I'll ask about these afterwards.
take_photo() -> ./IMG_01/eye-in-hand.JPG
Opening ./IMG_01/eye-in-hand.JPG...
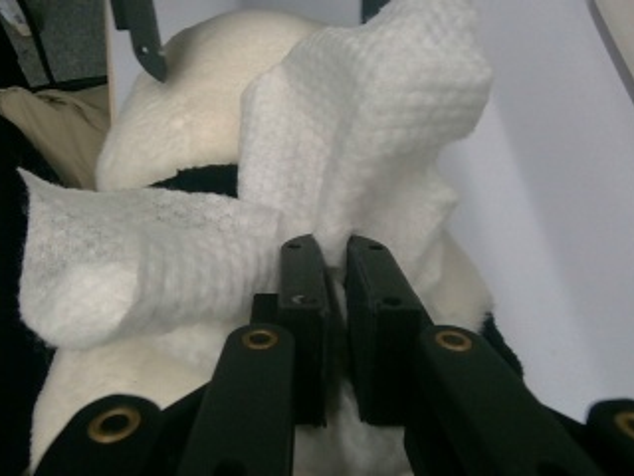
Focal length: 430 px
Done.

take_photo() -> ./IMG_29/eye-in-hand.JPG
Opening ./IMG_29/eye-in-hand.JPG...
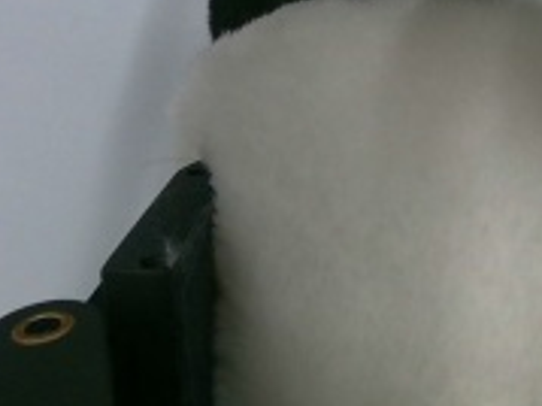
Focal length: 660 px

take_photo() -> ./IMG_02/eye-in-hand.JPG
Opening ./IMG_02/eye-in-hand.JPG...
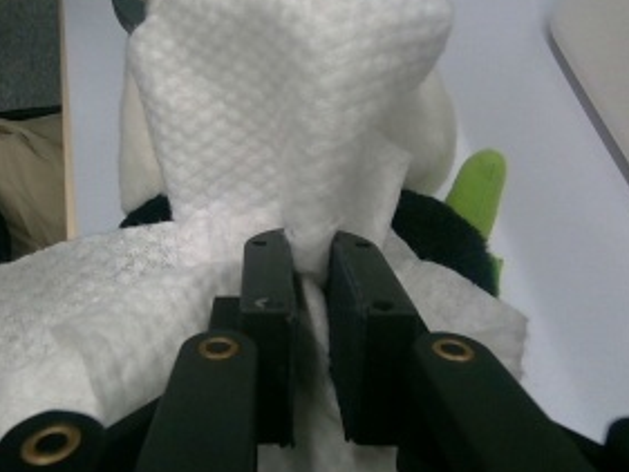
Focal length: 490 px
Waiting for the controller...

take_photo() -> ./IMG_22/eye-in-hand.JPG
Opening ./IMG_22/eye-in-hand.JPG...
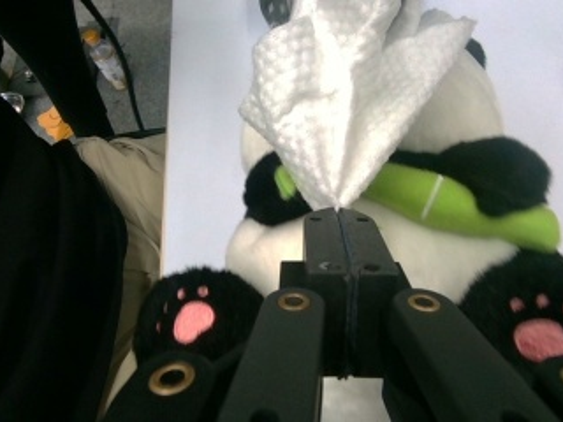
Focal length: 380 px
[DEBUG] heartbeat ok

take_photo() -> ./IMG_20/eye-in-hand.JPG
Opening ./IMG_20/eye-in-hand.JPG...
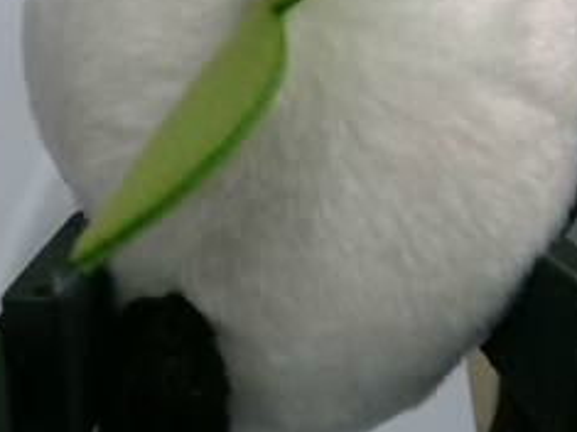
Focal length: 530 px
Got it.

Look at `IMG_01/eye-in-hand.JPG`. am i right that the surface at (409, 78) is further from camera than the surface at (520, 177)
no
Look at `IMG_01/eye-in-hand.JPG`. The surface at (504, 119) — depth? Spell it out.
twenty-seven centimetres
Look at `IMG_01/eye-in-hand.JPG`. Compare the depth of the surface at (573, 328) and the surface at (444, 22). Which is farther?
the surface at (573, 328)
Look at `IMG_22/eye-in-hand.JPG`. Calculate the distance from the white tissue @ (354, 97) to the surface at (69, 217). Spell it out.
thirty-two centimetres
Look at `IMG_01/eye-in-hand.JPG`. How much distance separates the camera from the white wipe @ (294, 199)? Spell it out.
eleven centimetres
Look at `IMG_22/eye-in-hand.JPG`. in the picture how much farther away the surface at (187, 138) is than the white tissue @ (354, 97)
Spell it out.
twenty centimetres
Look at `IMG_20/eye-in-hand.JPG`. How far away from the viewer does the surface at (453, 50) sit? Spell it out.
seven centimetres
